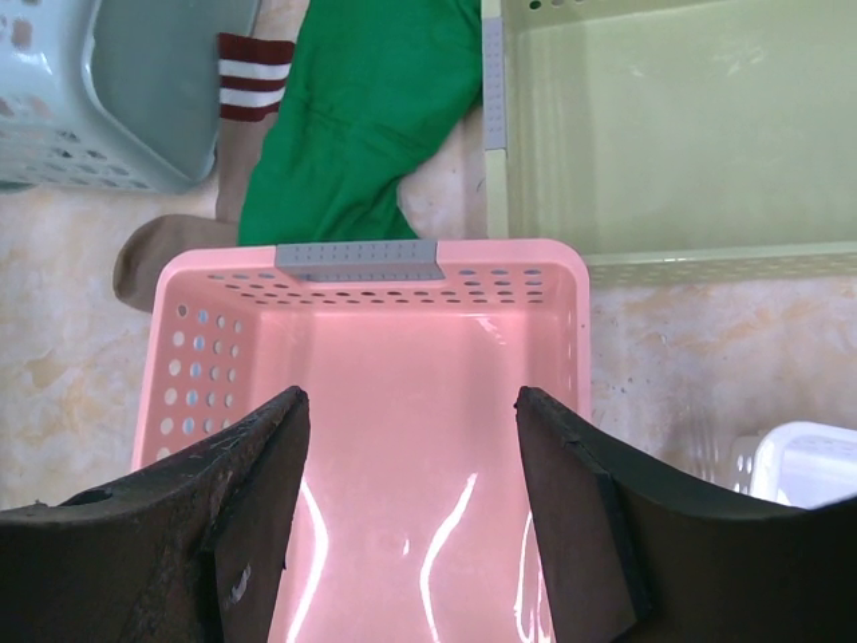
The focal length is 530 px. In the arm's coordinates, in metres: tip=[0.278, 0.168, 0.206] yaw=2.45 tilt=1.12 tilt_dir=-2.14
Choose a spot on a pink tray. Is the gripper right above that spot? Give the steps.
Pink tray: at (411, 548)
Spot straight below the gripper: (486, 424)
Gap right in the picture ≈ -0.044 m
Gap up in the picture ≈ -0.069 m
Picture right, in the arm's axes = (cos(yaw), sin(yaw)) = (cos(2.45), sin(2.45)) = (-0.770, 0.638)
Picture up, in the arm's axes = (-sin(yaw), cos(yaw)) = (-0.638, -0.770)
Move = gap right * picture right + gap up * picture up = -0.044 * (-0.770, 0.638) + (-0.069) * (-0.638, -0.770) = (0.078, 0.025) m
New position = tip + move = (0.278, 0.168) + (0.078, 0.025) = (0.356, 0.193) m
Distance to move = sqrt(0.078^2 + 0.025^2) = 0.082 m
Lined up (within 0.02 m)? 0.082 >= 0.02, so no
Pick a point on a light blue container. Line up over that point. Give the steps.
Light blue container: at (111, 81)
Spot straight below the gripper: (486, 424)
Gap right in the picture ≈ -0.187 m
Gap up in the picture ≈ 0.180 m
Picture right, in the arm's axes = (cos(yaw), sin(yaw)) = (cos(2.45), sin(2.45)) = (-0.770, 0.638)
Picture up, in the arm's axes = (-sin(yaw), cos(yaw)) = (-0.638, -0.770)
Move = gap right * picture right + gap up * picture up = -0.187 * (-0.770, 0.638) + 0.180 * (-0.638, -0.770) = (0.029, -0.258) m
New position = tip + move = (0.278, 0.168) + (0.029, -0.258) = (0.307, -0.090) m
Distance to move = sqrt(0.029^2 + (-0.258)^2) = 0.260 m
Lined up before the move (within 0.02 m)? 0.260 >= 0.02, so no
